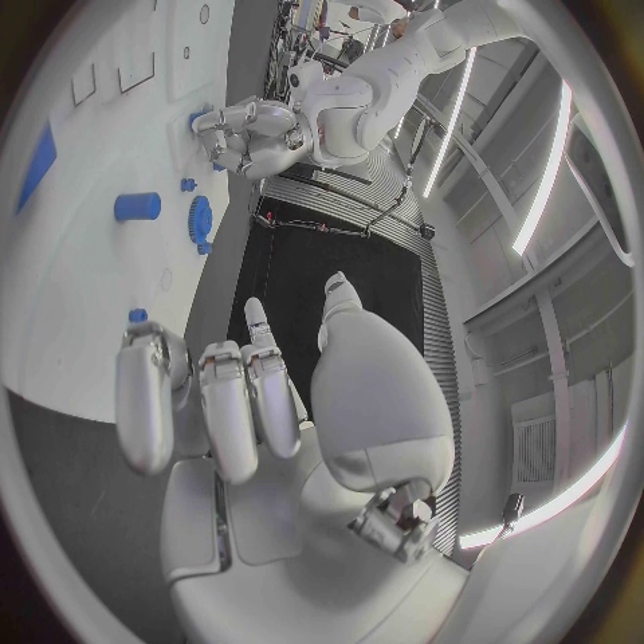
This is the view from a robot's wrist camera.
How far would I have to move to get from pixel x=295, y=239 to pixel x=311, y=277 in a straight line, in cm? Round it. ~22 centimeters
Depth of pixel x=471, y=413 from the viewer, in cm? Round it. ~132 centimeters
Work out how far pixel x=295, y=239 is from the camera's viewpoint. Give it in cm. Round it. ~105 centimeters
